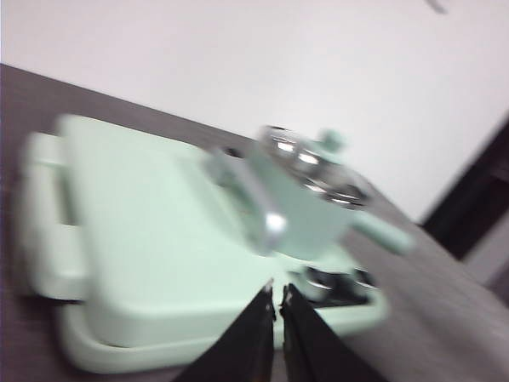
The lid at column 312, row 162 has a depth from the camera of 44cm.
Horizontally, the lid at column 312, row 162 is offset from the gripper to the right.
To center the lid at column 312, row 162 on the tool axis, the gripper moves 4cm right and 4cm down.
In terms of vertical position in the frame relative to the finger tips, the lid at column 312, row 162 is further up.
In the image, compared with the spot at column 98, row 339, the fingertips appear higher.
